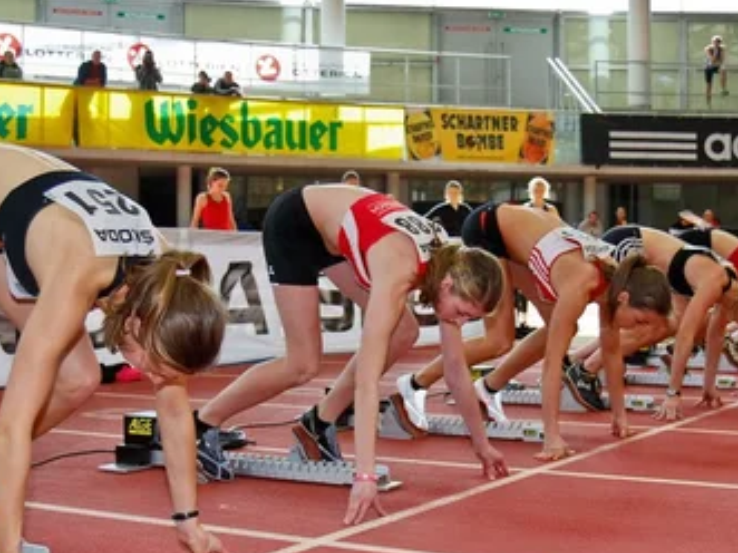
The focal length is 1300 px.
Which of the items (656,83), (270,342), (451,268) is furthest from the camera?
(656,83)

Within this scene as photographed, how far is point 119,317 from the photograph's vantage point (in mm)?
3478

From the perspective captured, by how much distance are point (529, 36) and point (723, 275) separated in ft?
88.0

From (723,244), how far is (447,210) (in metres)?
3.65

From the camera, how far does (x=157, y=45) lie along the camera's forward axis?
24.2 meters

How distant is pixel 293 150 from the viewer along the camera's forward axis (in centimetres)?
2313

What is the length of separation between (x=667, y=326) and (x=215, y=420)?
2.41 meters

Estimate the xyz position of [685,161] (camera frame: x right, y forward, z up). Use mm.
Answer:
(6444, 26205, 2337)

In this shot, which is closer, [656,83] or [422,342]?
[422,342]

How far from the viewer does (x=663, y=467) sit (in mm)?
6339

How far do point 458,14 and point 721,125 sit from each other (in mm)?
9690

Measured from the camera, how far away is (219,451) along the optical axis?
593 cm

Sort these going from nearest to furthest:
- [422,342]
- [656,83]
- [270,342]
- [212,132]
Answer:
[270,342]
[422,342]
[212,132]
[656,83]

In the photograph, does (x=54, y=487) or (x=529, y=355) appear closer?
(x=54, y=487)

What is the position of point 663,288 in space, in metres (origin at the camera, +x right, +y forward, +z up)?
(1.46, 6.42, -0.06)

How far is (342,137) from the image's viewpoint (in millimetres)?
23708

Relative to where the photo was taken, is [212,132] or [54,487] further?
[212,132]

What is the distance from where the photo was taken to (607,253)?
6781 millimetres

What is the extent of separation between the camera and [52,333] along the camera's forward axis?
3306 millimetres

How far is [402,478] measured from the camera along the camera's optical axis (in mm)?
6002

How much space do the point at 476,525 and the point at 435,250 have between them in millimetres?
1055

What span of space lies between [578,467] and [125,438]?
2203mm

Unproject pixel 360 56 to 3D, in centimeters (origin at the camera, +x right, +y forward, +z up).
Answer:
(-17, 2506, 425)
